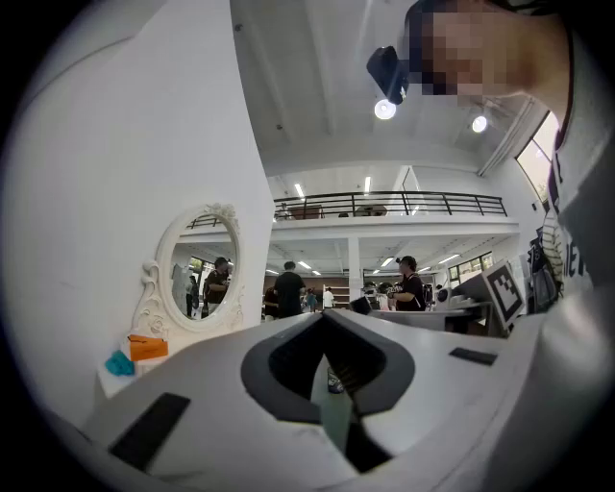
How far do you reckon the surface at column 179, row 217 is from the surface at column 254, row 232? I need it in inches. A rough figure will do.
I'd say 27 in.

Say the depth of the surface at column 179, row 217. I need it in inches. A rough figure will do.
20 in or so.

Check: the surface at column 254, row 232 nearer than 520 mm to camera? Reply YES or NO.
NO

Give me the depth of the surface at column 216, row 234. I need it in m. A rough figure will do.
Looks like 0.79 m.

